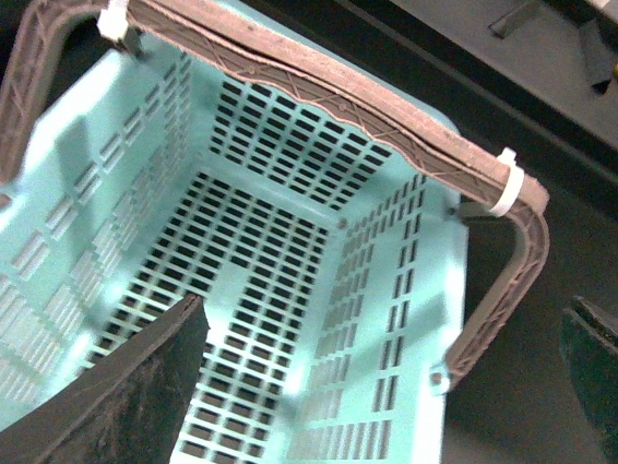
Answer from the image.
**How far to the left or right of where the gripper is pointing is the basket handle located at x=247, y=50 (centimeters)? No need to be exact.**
5 left

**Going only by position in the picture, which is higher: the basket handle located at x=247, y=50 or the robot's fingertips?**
the basket handle located at x=247, y=50

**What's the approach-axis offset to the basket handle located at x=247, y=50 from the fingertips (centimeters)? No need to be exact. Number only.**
14

